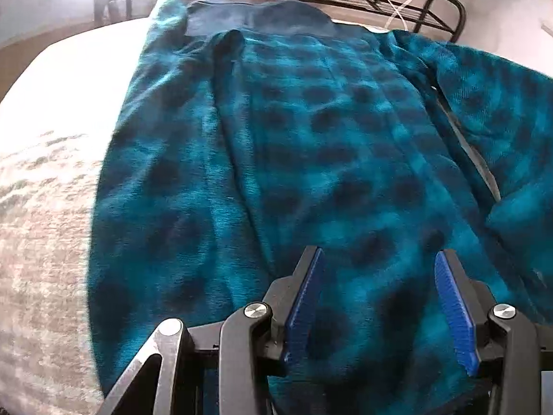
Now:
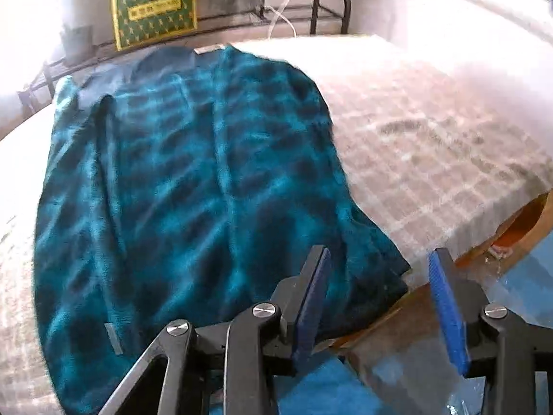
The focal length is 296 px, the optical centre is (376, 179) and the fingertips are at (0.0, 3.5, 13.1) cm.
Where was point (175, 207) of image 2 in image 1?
[337, 212]
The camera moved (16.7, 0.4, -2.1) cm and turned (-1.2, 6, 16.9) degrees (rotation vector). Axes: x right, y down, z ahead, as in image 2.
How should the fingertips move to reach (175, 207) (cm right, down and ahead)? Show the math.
In image 1: (337, 212)
Lens distortion: too large to triangulate
Estimated depth ≈ 25.5 cm
Right of the camera ≈ -21.0 cm
Down from the camera ≈ 3.0 cm
From the fingertips = (right, down, depth) - fingertips = (-21.0, 3.0, 25.5) - (0.0, 3.5, 13.1) = (-21.0, -0.5, 12.4) cm
Would the fingertips close on that exact spot? no
